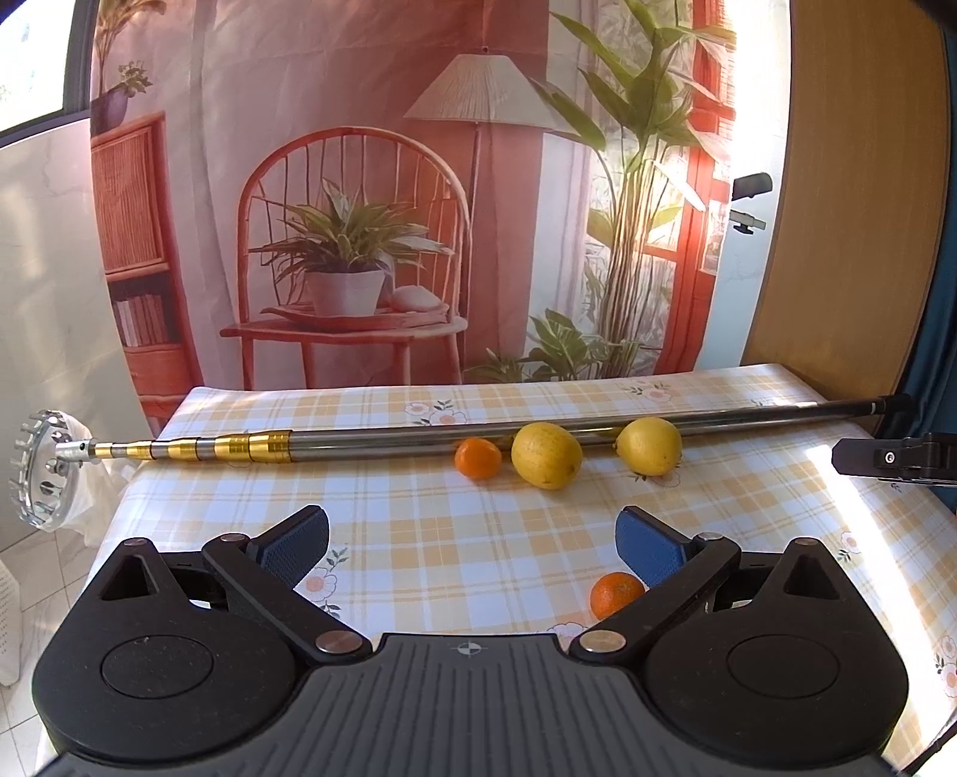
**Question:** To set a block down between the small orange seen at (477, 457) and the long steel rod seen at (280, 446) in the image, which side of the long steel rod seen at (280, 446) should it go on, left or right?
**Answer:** right

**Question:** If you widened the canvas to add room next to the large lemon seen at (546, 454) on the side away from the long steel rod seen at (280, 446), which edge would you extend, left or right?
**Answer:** right

